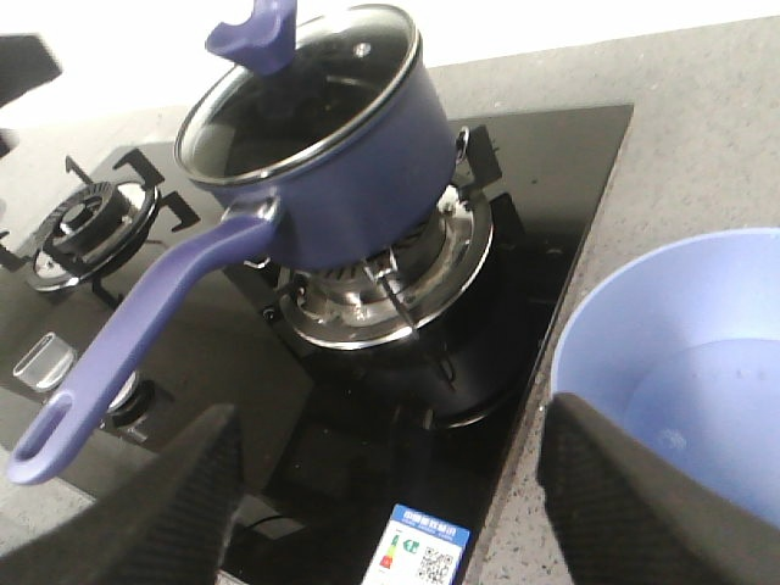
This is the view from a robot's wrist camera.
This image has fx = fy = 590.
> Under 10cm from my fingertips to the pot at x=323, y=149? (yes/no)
No.
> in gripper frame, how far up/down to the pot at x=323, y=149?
2.6cm up.
